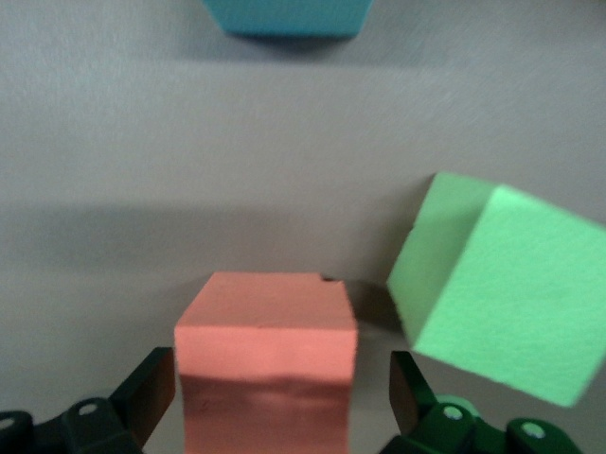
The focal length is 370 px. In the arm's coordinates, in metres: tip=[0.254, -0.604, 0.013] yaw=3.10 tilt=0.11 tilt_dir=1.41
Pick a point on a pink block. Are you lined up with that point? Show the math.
Pink block: pixel (266, 340)
Spot straight below the gripper: (282, 369)
Error right in the picture ~ -0.001 m
Error up in the picture ~ 0.035 m
Picture right, in the arm's axes = (cos(yaw), sin(yaw)) = (cos(3.10), sin(3.10)) = (-0.999, 0.042)
Picture up, in the arm's axes = (-sin(yaw), cos(yaw)) = (-0.042, -0.999)
Move = error right * picture right + error up * picture up = -0.001 * (-0.999, 0.042) + 0.035 * (-0.042, -0.999) = (0.000, -0.035) m
Target = tip + move = (0.254, -0.604) + (0.000, -0.035) = (0.254, -0.639) m
Length of the move = sqrt(0.000**2 + (-0.035)**2) = 0.035 m
Lined up (within 0.02 m)? 0.035 >= 0.02, so no
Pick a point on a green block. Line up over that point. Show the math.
Green block: pixel (497, 279)
Spot straight below the gripper: (282, 369)
Error right in the picture ~ 0.069 m
Error up in the picture ~ 0.057 m
Picture right, in the arm's axes = (cos(yaw), sin(yaw)) = (cos(3.10), sin(3.10)) = (-0.999, 0.042)
Picture up, in the arm's axes = (-sin(yaw), cos(yaw)) = (-0.042, -0.999)
Move = error right * picture right + error up * picture up = 0.069 * (-0.999, 0.042) + 0.057 * (-0.042, -0.999) = (-0.071, -0.054) m
Target = tip + move = (0.254, -0.604) + (-0.071, -0.054) = (0.183, -0.658) m
Length of the move = sqrt((-0.071)**2 + (-0.054)**2) = 0.089 m
Lined up already (within 0.02 m)? 0.089 >= 0.02, so no
